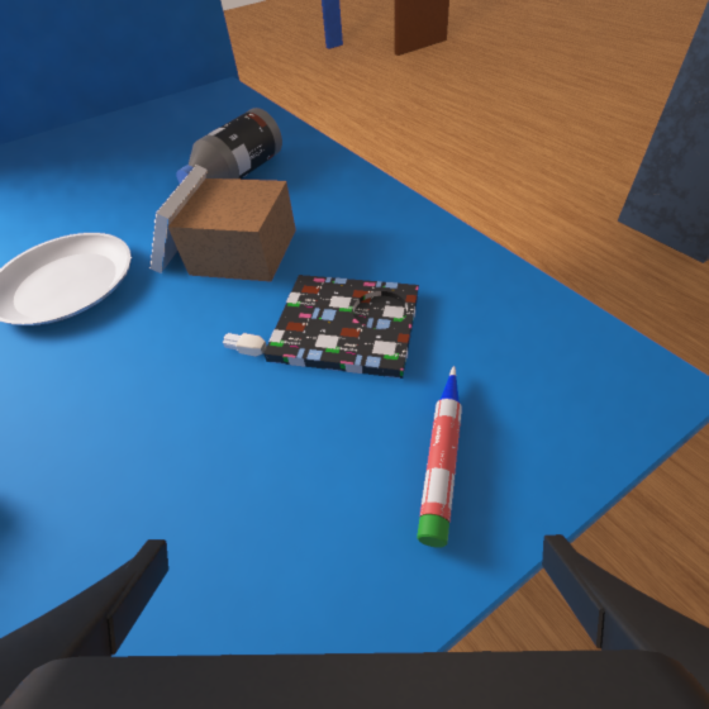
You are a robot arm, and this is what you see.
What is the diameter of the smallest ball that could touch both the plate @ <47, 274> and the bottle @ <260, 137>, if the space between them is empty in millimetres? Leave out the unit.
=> 107
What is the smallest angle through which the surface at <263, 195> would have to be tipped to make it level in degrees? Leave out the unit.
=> 0
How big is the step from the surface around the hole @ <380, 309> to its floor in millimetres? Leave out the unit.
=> 6
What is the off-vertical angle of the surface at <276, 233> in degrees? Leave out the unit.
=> 0
